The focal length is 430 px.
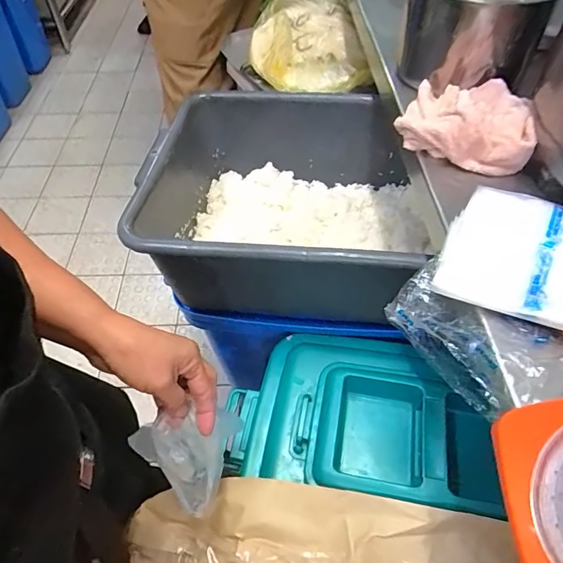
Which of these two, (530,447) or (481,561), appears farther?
(481,561)

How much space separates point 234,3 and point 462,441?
3.501ft

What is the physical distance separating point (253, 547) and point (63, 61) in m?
2.641

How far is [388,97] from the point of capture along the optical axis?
69.6 centimetres

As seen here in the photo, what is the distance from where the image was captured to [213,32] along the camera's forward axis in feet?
3.352

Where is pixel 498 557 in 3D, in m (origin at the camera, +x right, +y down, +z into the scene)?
(0.222, 0.283, 0.445)

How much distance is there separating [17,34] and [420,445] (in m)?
2.607

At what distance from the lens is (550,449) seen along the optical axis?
0.266 meters

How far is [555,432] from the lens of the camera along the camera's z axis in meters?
0.265

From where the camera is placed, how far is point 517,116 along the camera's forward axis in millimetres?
471

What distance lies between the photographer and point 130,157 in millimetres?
2084

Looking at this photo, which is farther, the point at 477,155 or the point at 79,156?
the point at 79,156

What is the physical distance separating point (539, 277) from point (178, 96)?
1003 millimetres

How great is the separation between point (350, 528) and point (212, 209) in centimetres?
55.5

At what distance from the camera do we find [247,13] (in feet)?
3.467

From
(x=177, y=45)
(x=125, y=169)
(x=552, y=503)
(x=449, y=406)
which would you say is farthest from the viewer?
(x=125, y=169)

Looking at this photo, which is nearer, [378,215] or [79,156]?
[378,215]

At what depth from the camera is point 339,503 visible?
19.23 inches

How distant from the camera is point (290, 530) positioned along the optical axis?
1.610 ft

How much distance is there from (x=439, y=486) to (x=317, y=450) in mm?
142

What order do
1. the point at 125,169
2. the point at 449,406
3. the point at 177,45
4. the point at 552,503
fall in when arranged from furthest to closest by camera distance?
the point at 125,169 → the point at 177,45 → the point at 449,406 → the point at 552,503

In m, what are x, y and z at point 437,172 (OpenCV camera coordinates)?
(0.175, -0.122, 0.486)

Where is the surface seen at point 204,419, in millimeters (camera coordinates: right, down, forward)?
(-73, 130, 410)
